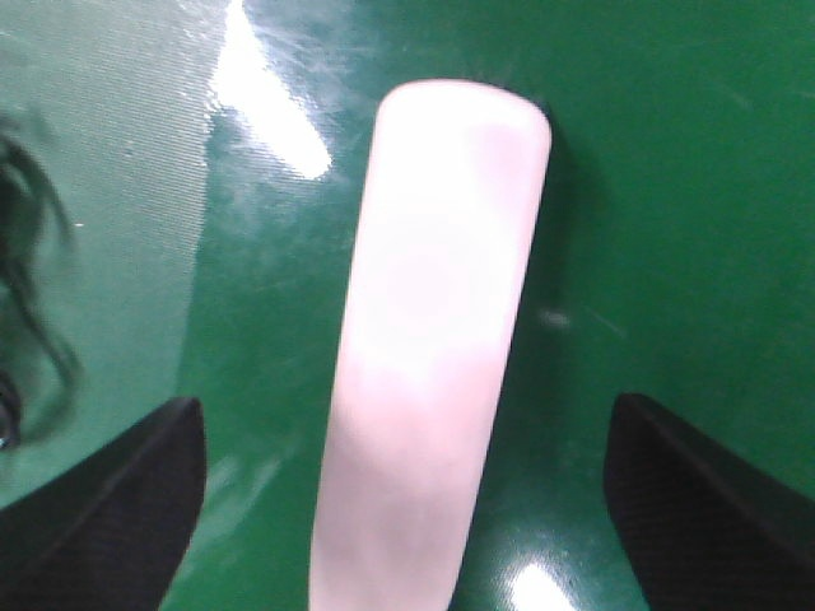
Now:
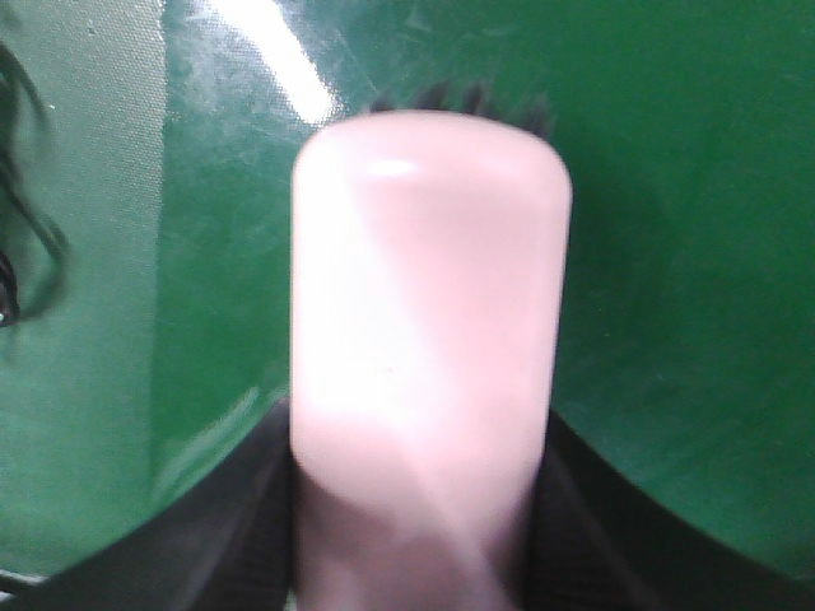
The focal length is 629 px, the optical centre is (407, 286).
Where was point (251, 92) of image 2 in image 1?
[294, 222]
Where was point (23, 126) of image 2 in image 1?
[46, 243]
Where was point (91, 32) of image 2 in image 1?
[129, 153]
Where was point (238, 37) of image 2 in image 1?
[285, 168]
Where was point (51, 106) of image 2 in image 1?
[79, 224]
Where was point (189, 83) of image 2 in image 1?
[229, 210]
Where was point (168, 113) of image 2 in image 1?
[204, 239]
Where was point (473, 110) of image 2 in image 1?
hidden
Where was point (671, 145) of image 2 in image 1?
[736, 302]
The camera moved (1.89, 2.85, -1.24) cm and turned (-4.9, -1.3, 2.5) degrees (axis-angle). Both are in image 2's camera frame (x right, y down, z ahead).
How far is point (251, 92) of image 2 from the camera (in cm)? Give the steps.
Same point in image 1: (294, 222)
Lens distortion: small
Corrected for the turn = (294, 222) rotated by (4.9, 1.3, -2.5) degrees = (304, 172)
Disparity in y = 172 - 92 = 80 px
Pixels from centre = 172 - 286 = -114 px
Depth = (focal length × move down - pixels from centre × move ahead) / disparity = (629 × 2.85 - (-114) × (-1.24)) / 80 = (1792.65 - 141.36) / 80 = 1651.29 / 80 = 20.6 cm
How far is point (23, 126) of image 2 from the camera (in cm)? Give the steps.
Same point in image 1: (46, 243)
Lens distortion: small
Corrected for the turn = (46, 243) rotated by (4.9, 1.3, -2.5) degrees = (59, 205)
Disparity in y = 205 - 126 = 79 px
Pixels from centre = 205 - 286 = -81 px
Depth = (focal length × move down - pixels from centre × move ahead) / disparity = (629 × 2.85 - (-81) × (-1.24)) / 79 = (1792.65 - 100.44) / 79 = 1692.21 / 79 = 21.4 cm
